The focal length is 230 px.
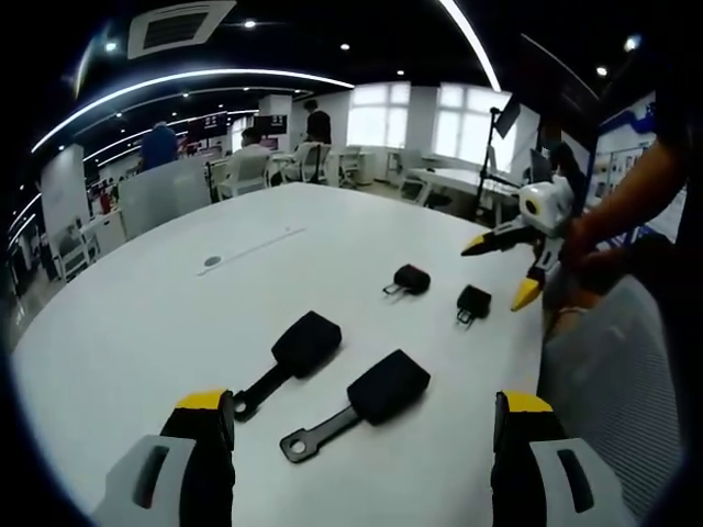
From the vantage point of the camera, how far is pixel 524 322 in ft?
1.02

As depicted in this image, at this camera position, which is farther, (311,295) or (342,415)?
(311,295)

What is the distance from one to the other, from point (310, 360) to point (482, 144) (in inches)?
176.50

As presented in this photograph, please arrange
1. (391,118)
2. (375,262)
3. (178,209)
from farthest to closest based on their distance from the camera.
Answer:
(391,118), (178,209), (375,262)

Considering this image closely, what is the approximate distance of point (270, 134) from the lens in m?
2.98

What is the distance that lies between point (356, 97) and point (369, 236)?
537.9cm

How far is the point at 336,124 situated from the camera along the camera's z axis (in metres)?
4.60

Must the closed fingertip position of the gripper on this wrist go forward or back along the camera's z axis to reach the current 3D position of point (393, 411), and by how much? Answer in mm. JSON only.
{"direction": "forward", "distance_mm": 77}

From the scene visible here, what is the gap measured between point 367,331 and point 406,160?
265.0 cm

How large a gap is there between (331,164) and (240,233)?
3.61 m

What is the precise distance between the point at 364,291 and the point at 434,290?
0.385 ft

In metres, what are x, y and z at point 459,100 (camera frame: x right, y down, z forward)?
(1.785, -3.323, 3.038)

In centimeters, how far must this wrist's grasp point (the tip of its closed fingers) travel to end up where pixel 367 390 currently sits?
9.1

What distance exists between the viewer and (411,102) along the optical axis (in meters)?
3.53

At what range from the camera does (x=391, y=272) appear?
0.41 m

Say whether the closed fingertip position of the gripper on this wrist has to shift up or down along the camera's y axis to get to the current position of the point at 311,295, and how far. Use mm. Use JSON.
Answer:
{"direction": "up", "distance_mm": 35}

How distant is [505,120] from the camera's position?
1118 mm

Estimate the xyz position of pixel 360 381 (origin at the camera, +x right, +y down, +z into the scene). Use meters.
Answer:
(-0.002, 0.095, 0.205)

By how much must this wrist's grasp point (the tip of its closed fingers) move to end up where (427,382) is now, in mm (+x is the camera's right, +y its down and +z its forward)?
(61, 42, 92)

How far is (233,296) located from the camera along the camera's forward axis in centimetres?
33.1

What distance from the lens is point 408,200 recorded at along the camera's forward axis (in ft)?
7.49

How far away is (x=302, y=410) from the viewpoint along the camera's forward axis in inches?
7.80

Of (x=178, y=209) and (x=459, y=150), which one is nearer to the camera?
(x=178, y=209)

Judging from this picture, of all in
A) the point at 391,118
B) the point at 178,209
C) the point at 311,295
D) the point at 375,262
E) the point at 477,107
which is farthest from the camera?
the point at 391,118

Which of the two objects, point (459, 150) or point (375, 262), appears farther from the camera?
point (459, 150)

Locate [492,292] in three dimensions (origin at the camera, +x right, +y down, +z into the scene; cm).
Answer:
(23.7, 2.2, 37.6)

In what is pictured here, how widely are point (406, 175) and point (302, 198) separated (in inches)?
66.56
